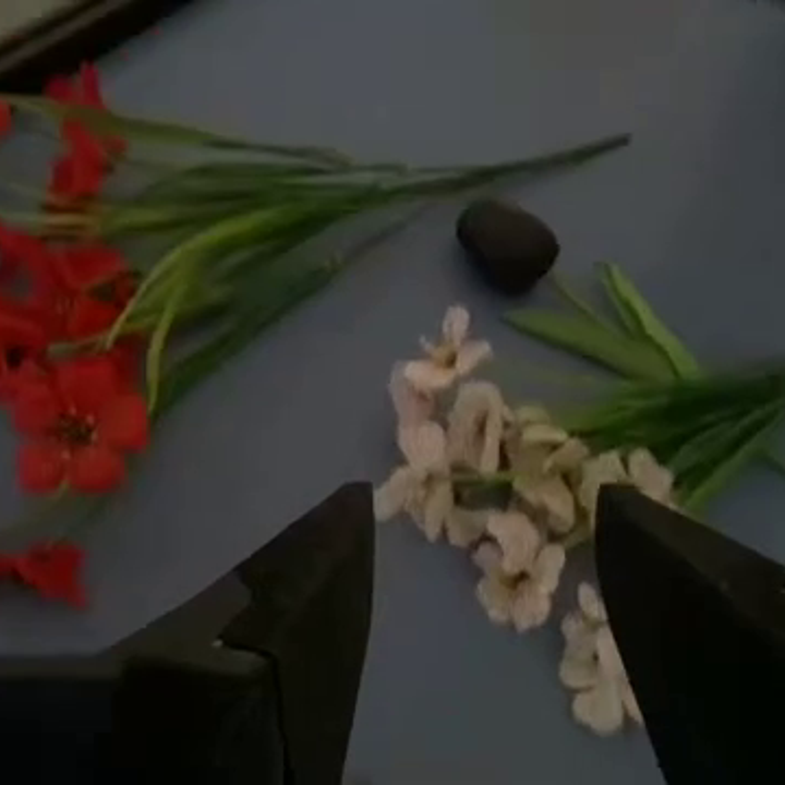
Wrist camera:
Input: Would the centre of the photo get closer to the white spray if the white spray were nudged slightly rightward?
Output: No
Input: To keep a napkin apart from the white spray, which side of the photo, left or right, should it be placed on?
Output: Left
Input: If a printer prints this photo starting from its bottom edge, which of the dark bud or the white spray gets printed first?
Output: The white spray
